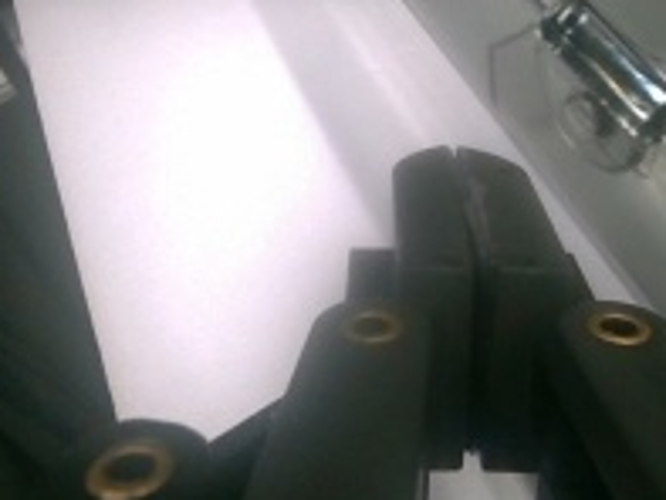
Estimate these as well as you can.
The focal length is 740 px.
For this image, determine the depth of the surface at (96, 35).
170 mm.
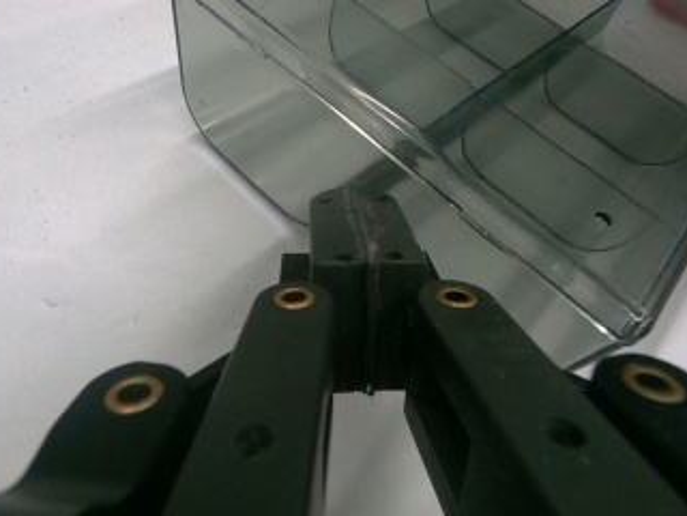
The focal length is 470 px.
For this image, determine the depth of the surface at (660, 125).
192 mm.
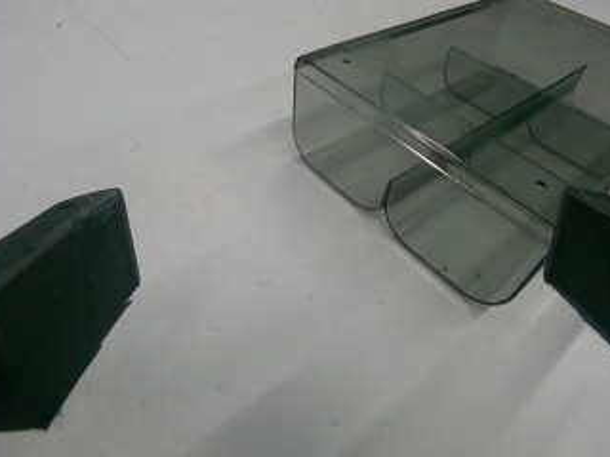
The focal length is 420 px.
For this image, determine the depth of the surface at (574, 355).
146 mm.
